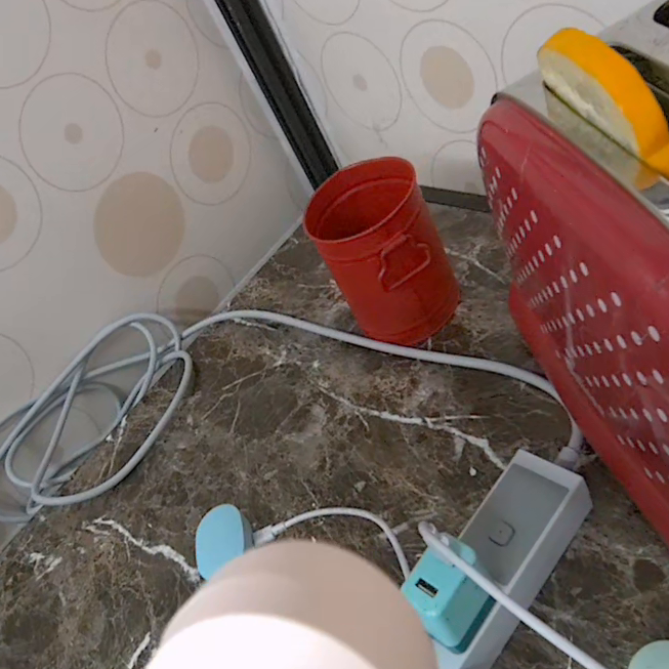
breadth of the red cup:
8.4 centimetres
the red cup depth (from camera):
50.3 centimetres
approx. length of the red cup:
14.8 centimetres
